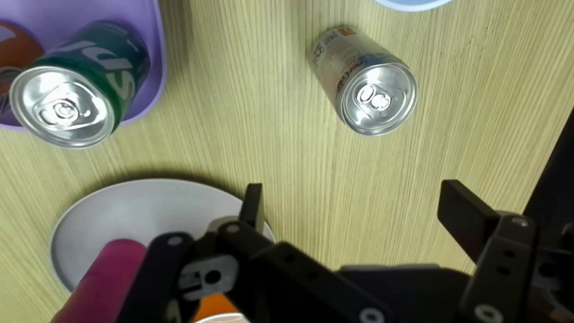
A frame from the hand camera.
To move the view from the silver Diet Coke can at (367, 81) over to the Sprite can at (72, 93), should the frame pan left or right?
left
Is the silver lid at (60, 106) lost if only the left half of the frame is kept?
no
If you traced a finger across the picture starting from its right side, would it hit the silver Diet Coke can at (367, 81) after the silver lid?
no
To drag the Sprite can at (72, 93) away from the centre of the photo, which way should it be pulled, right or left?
left
